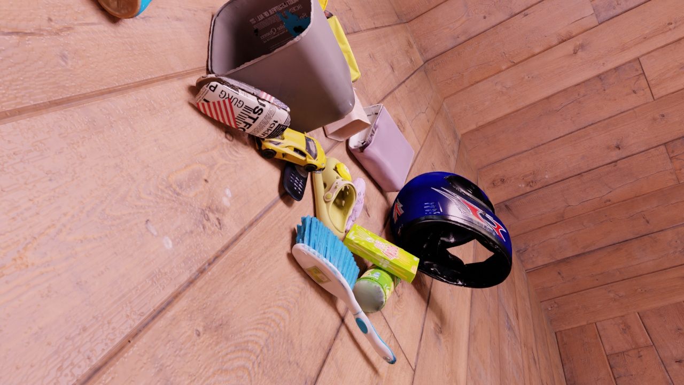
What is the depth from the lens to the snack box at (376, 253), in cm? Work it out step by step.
Edges: (346, 234), (416, 272)
Physical size across the line of sight ≈ 16.3 cm
Apparent size = sqrt((416 - 346)^2 + (272 - 234)^2) = 80 px
Focal length ≈ 490 px
Distance = focal length * physical size / apparent size = 490 * 16.3 / 80 = 99.8 cm
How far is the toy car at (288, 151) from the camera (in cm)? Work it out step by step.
Edges: (256, 138), (326, 160)
Physical size across the line of sight ≈ 13.2 cm
Apparent size = sqrt((326 - 256)^2 + (160 - 138)^2) = 73 px
Distance = focal length * physical size / apparent size = 490 * 13.2 / 73 = 88.6 cm
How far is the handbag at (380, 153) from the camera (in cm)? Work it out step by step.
Edges: (363, 108), (410, 167)
Physical size across the line of sight ≈ 19.8 cm
Apparent size = sqrt((410 - 363)^2 + (167 - 108)^2) = 75 px
Distance = focal length * physical size / apparent size = 490 * 19.8 / 75 = 129.4 cm
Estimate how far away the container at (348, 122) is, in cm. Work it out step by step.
Edges: (359, 99), (327, 137)
Physical size across the line of sight ≈ 11.7 cm
Apparent size = sqrt((359 - 327)^2 + (137 - 99)^2) = 50 px
Distance = focal length * physical size / apparent size = 490 * 11.7 / 50 = 114.7 cm
